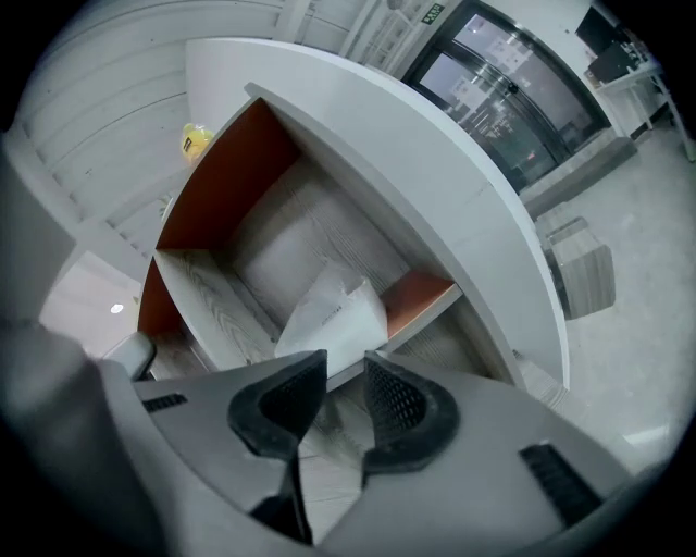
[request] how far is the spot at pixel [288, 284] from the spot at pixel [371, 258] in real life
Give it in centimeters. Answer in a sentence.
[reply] The Euclidean distance from the spot at pixel [371, 258] to the spot at pixel [288, 284] measures 14.6 centimeters.
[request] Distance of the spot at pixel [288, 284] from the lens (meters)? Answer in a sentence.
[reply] From the viewpoint of this photo, the spot at pixel [288, 284] is 0.271 meters away.
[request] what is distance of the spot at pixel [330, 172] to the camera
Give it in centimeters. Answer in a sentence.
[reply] Seen from the camera, the spot at pixel [330, 172] lies at a depth of 20.5 centimeters.
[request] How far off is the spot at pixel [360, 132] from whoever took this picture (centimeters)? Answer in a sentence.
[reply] Along the camera's viewing axis, the spot at pixel [360, 132] is 21.3 centimeters out.
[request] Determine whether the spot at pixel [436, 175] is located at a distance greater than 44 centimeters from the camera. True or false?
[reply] False.
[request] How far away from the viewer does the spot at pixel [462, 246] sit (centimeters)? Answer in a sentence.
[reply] Relative to the camera, the spot at pixel [462, 246] sits at a depth of 20.5 centimeters.
